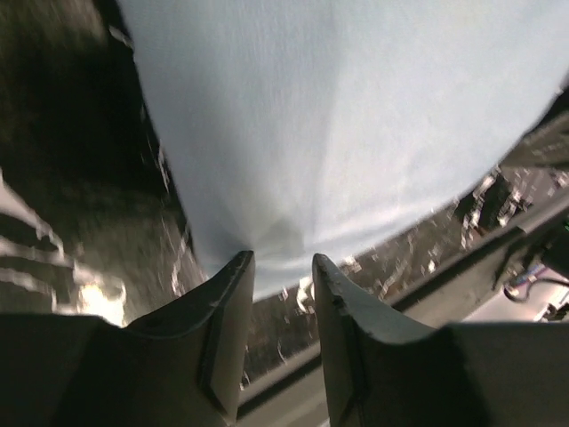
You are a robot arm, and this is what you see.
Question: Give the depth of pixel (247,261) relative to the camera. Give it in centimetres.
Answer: approximately 13.8 cm

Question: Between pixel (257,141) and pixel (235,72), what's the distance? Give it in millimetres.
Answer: approximately 28 mm

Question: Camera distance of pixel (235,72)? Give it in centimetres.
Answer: approximately 11.6 cm

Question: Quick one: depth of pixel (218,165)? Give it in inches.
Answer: approximately 5.3 in

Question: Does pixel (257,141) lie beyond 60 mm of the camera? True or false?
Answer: true

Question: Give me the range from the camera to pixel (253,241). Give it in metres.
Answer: approximately 0.166 m

